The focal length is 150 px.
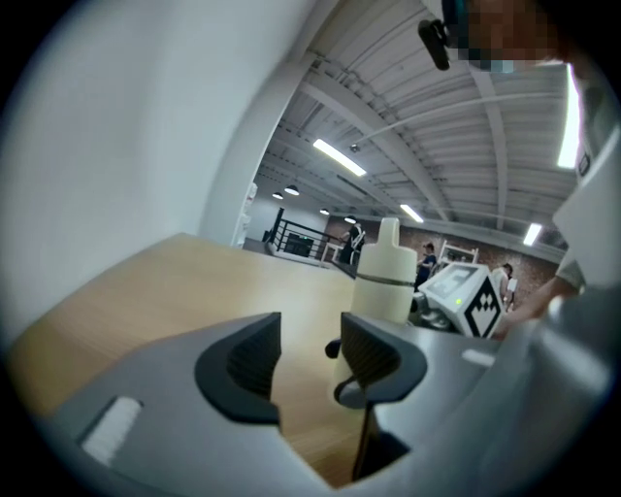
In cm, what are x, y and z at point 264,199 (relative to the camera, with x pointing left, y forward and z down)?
(150.7, 444.6, -141.1)

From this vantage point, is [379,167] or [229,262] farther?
[379,167]

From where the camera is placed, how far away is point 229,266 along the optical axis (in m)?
0.484

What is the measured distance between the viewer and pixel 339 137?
8.136 ft

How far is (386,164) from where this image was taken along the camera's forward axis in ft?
9.019

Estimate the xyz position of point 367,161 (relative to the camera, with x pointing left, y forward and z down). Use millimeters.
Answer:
(-1259, 2966, -1866)

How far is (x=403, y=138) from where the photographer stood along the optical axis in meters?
1.837

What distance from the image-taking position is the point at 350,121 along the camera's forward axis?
1.597 metres

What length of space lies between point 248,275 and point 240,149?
1.015m

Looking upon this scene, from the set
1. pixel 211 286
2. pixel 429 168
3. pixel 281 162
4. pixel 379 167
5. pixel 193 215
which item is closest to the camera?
pixel 211 286

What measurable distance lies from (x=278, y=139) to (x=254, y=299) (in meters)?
3.895

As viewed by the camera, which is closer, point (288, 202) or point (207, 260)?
point (207, 260)

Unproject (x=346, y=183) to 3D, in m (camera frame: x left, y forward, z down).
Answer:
(-1.093, 4.323, -1.866)

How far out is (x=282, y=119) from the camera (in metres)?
2.386

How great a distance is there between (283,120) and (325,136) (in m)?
0.903

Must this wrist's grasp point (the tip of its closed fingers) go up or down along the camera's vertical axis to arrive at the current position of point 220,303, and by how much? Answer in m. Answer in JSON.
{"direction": "down", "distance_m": 0.081}

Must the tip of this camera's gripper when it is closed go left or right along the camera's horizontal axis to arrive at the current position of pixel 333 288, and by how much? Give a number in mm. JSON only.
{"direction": "right", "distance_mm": 88}

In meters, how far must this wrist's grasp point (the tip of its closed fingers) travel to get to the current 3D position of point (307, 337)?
0.229

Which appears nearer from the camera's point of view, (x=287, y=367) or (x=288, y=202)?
(x=287, y=367)

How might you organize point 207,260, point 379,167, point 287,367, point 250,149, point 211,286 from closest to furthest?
point 287,367
point 211,286
point 207,260
point 250,149
point 379,167

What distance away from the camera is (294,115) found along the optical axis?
7.139 feet

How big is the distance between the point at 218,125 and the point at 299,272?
0.875 meters

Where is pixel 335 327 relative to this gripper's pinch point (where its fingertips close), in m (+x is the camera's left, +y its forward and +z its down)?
(-0.053, 0.239, 0.165)

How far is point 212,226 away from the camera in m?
1.006

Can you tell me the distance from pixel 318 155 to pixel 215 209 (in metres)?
3.263

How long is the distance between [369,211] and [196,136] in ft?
17.668

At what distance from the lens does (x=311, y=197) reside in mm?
4868
